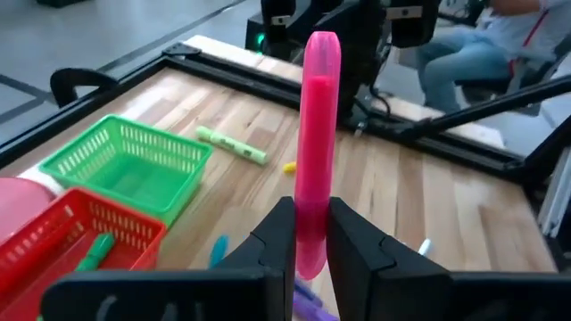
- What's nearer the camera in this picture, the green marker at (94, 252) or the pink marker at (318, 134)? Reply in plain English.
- The pink marker, by the look of it.
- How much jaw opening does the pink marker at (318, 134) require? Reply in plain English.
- About 1.1 cm across.
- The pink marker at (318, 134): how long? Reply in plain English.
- I make the pink marker at (318, 134) about 8.6 cm.
